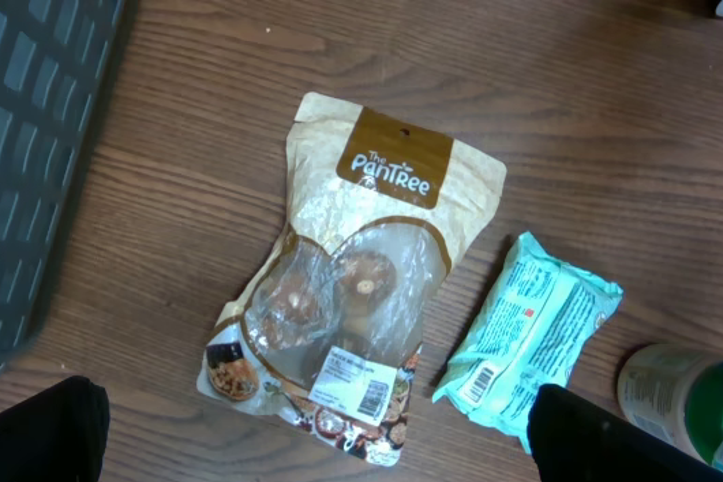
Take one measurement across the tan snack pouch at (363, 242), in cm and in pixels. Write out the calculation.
Physical size ≈ 21.9 cm
Endpoints: (293, 424), (410, 124)
Size in the image = √((410 - 293)² + (424 - 124)²) = 322 px
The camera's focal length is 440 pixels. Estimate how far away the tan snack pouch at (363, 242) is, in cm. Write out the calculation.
Distance from the camera = focal length × physical size / size in the image = 440 × 21.9 / 322 = 29.9 cm
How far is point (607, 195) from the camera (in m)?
0.317
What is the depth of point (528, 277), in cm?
28.6
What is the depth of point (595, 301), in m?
0.281
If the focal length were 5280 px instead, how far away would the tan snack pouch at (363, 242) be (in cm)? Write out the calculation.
Distance from the camera = focal length × physical size / size in the image = 5280 × 21.9 / 322 = 359.1 cm
